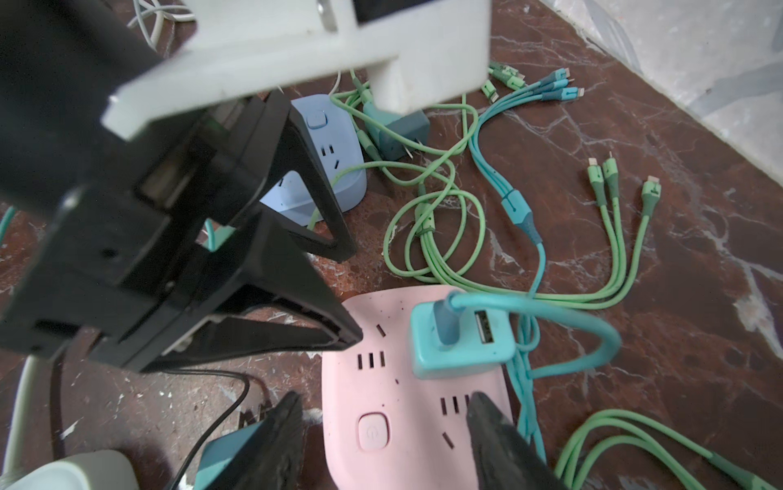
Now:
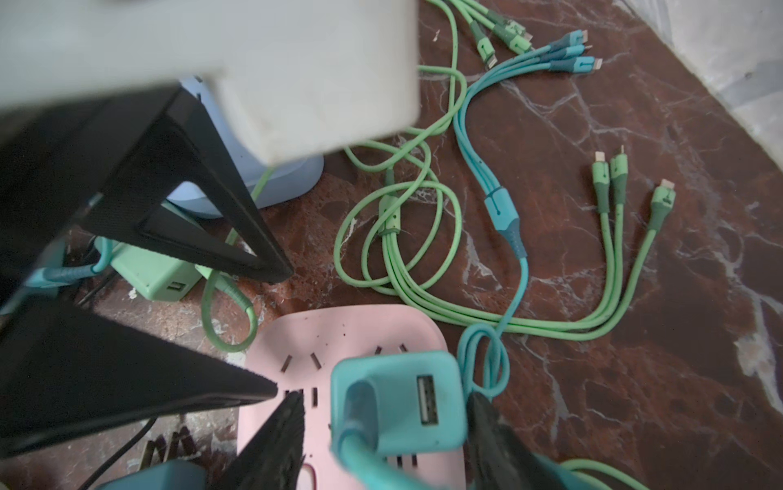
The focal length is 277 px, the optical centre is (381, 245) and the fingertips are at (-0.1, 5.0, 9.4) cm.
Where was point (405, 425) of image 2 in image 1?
[469, 344]
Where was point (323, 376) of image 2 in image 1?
[388, 341]
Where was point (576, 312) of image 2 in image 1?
[590, 287]
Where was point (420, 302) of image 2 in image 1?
[458, 285]
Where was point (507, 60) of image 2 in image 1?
[506, 95]
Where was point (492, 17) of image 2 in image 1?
[490, 64]
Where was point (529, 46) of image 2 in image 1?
[523, 83]
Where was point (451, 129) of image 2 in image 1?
[467, 150]
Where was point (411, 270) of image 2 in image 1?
[447, 260]
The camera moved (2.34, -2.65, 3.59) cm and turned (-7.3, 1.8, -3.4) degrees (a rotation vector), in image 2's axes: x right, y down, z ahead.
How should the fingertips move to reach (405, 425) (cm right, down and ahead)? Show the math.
In image 1: (469, 344)
Lens distortion: small
Without the rotation = (469, 344) rotated by (7.3, -1.8, 3.4) degrees = (452, 310)
Parallax in y = 310 − 425 = -115 px
Pixels from centre = 310 − 245 = 65 px
Depth = (focal length × move down − pixels from centre × move ahead) / parallax = (277 × (-2.65) − 65 × 3.59) / (-115) = (-734.05 − 233.35) / (-115) = -967.4 / (-115) = 8.4 cm
Right of the camera ≈ 0.7 cm
Down from the camera ≈ 5.1 cm
Offset = (right, down, depth) − fingertips = (0.7, 5.1, 8.4) − (-0.1, 5.0, 9.4) = (0.8, 0.1, -1.0) cm
Between the fingers? yes
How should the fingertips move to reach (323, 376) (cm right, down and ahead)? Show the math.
In image 1: (388, 341)
Lens distortion: small
Without the rotation = (388, 341) rotated by (7.3, -1.8, 3.4) degrees = (375, 303)
Parallax in y = 303 − 376 = -73 px
Pixels from centre = 303 − 245 = 58 px
Depth = (focal length × move down − pixels from centre × move ahead) / parallax = (277 × (-2.65) − 58 × 3.59) / (-73) = (-734.05 − 208.22) / (-73) = -942.27 / (-73) = 12.9 cm
Right of the camera ≈ -2.7 cm
Down from the camera ≈ 5.7 cm
Offset = (right, down, depth) − fingertips = (-2.7, 5.7, 12.9) − (-0.1, 5.0, 9.4) = (-2.6, 0.7, 3.5) cm
Between the fingers? no
